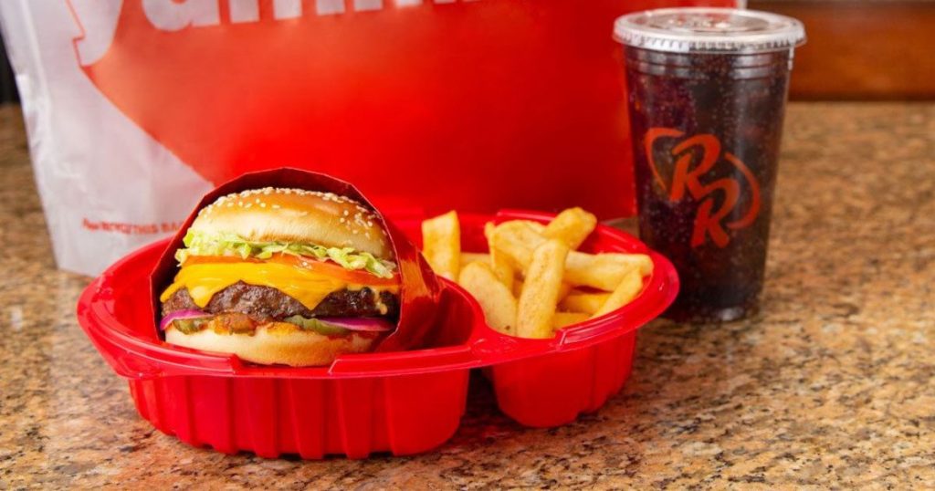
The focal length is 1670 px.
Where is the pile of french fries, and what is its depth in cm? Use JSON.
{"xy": [536, 271], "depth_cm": 80.5}
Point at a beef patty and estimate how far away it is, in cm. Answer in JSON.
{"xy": [287, 304], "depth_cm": 72.4}
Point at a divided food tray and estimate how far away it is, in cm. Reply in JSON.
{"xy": [367, 380], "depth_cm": 73.1}
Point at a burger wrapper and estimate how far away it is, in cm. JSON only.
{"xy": [402, 246], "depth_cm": 76.2}
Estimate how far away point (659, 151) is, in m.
0.88
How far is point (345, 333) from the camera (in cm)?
73.2
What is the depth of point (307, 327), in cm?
72.4
